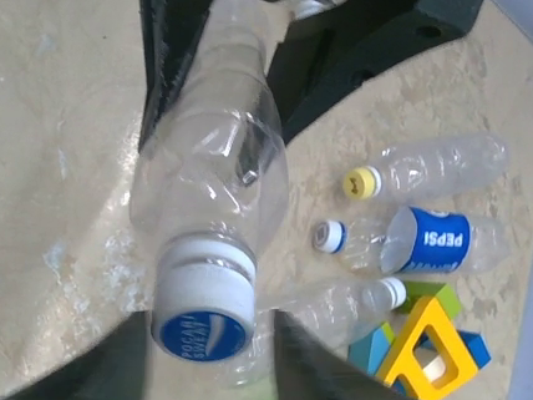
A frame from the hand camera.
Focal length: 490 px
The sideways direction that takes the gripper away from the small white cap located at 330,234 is left.
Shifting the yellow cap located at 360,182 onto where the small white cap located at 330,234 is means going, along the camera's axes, 2.9 cm left, 4.9 cm down and 0.4 cm back.
